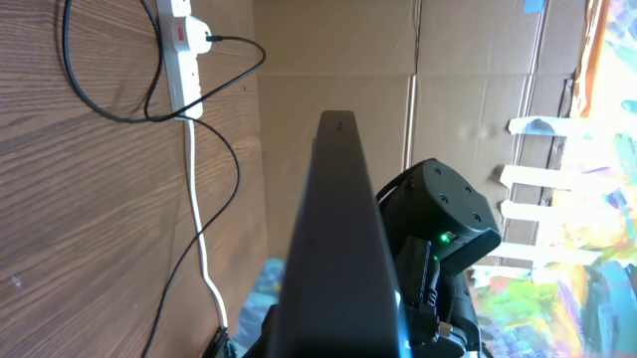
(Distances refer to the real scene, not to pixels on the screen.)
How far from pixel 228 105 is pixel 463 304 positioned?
63.8cm

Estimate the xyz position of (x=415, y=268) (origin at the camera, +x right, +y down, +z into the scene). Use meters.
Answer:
(0.042, 0.039, 0.142)

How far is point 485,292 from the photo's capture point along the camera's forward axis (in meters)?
1.074

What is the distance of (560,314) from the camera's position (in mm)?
1069

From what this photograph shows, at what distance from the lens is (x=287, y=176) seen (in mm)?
1014

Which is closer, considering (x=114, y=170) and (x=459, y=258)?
(x=459, y=258)

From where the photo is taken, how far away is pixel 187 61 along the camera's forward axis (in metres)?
0.504

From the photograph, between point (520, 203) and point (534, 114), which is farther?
point (520, 203)

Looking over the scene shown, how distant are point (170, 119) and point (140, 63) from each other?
0.317ft

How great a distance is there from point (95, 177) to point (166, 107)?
173 mm

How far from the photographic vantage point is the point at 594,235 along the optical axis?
0.975m

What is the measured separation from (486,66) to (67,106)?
0.916 meters

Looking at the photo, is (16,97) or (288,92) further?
(288,92)

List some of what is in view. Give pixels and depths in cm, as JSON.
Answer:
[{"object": "strip", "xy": [183, 40], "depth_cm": 46.2}]

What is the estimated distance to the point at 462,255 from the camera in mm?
215

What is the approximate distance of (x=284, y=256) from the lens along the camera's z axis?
3.625 feet

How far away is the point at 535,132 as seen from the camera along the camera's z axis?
90.2 centimetres

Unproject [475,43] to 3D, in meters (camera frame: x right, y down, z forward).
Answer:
(0.412, -0.360, 0.848)
